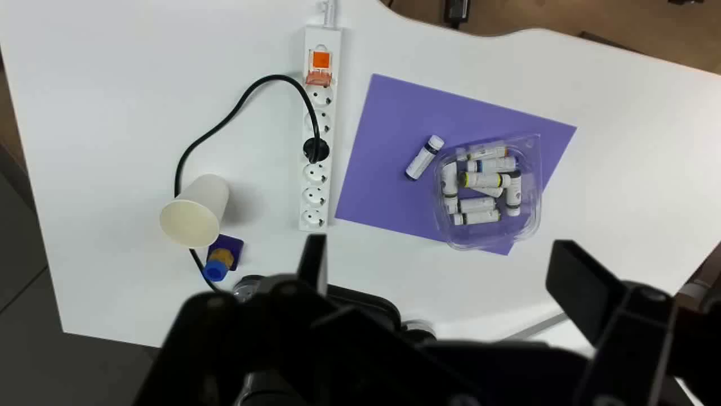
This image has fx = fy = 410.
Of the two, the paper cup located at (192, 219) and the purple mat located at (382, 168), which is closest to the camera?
The paper cup.

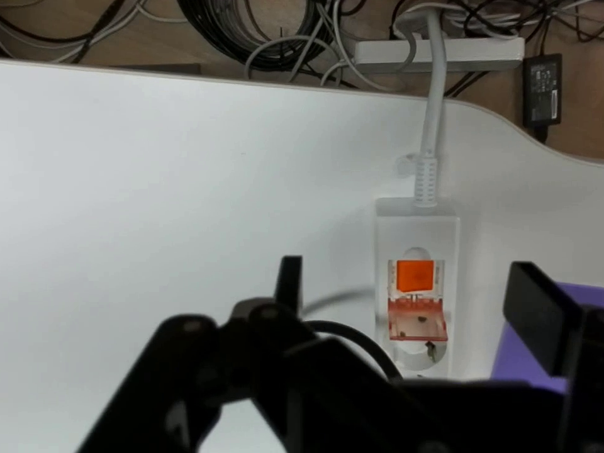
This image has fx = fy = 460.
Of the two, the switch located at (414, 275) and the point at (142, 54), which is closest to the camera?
The switch located at (414, 275).

